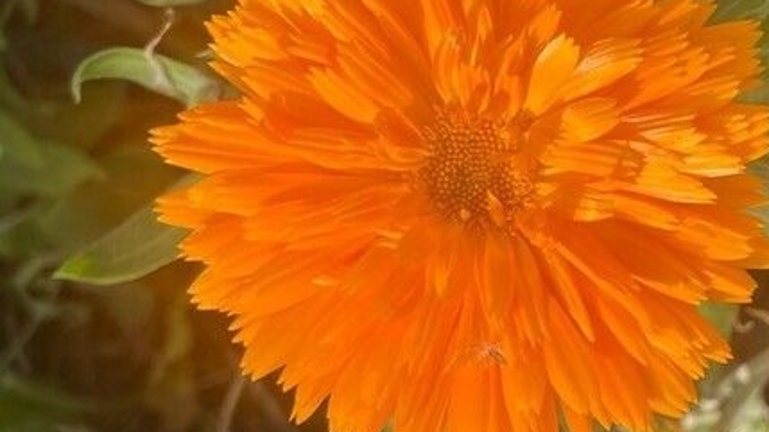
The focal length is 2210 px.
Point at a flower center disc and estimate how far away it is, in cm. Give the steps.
Position in the image: (472, 172)
Endpoints: (438, 117), (509, 224)
Size in the image = sqrt((509 - 438)^2 + (224 - 117)^2) = 128 px
True size ≈ 1.5 cm
Distance from the camera = focal length * true size / size in the image = 2210 * 1.5 / 128 = 25.9 cm
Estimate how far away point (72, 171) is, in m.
0.34
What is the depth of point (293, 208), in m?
0.25
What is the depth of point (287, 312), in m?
0.26
